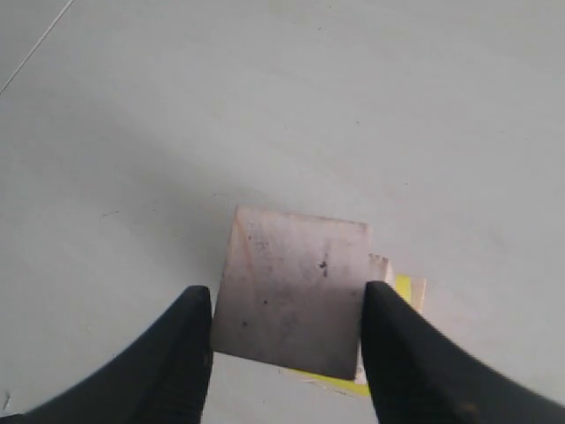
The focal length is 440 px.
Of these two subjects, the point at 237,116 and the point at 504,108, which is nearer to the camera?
the point at 504,108

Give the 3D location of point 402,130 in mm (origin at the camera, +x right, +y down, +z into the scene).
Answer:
(110, -75, 400)

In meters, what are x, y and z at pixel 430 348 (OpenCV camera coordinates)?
(0.028, 0.026, 0.084)

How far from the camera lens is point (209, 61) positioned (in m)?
0.488

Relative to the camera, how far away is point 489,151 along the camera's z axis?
1.221 ft

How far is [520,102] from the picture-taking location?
37.8 cm

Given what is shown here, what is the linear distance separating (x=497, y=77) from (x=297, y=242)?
14.00 inches

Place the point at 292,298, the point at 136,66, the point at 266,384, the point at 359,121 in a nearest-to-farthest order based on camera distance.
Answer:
1. the point at 292,298
2. the point at 266,384
3. the point at 359,121
4. the point at 136,66

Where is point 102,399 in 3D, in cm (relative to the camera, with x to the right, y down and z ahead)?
(-2.8, 2.9, 6.9)

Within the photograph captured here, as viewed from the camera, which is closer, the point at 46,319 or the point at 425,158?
the point at 425,158

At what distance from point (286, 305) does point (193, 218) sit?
33.2cm

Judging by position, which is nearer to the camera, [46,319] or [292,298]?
[292,298]

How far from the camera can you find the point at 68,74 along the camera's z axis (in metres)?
0.545

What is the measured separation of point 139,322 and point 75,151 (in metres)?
0.219

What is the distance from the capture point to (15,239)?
1.599 feet

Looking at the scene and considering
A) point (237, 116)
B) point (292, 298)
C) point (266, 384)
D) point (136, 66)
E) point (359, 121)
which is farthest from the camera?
point (136, 66)

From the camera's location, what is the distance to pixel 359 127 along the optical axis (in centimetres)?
41.2

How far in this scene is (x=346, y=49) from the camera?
1.454 feet

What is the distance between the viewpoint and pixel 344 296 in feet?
0.369

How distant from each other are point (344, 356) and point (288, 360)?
0.014 meters

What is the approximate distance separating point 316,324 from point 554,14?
16.72 inches

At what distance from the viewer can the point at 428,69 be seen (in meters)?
0.412

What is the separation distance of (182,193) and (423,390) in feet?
1.291
